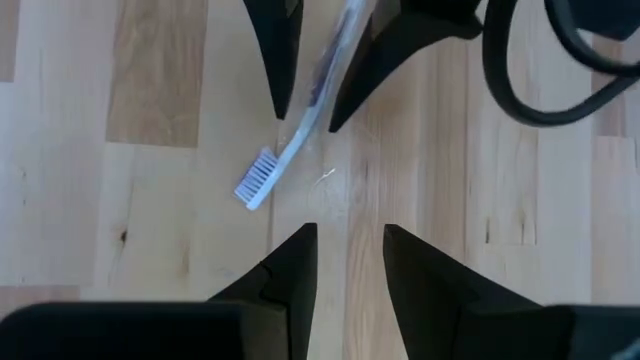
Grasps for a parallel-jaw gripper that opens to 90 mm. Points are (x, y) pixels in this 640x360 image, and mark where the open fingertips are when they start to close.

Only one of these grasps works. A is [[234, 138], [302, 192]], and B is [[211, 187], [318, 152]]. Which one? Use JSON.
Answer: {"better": "A", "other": "slips"}

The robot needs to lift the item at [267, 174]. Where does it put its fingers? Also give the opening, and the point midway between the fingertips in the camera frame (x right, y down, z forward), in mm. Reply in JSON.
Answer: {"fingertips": [[235, 151], [294, 190]], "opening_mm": 39, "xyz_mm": [-30, -6, 181]}

